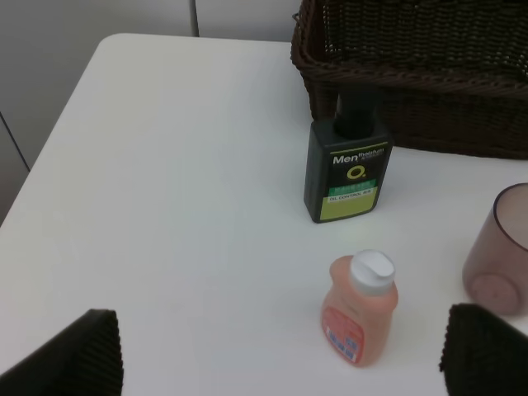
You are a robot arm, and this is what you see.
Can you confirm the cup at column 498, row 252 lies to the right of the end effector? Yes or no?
yes
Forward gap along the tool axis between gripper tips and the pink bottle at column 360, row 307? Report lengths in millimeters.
212 mm
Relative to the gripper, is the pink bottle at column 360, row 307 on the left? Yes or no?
no
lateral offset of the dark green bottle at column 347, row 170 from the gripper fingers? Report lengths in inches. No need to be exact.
3 in to the right
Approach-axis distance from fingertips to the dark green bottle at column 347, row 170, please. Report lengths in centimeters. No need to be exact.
35 cm
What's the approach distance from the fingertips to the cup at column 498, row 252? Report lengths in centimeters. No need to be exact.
25 cm
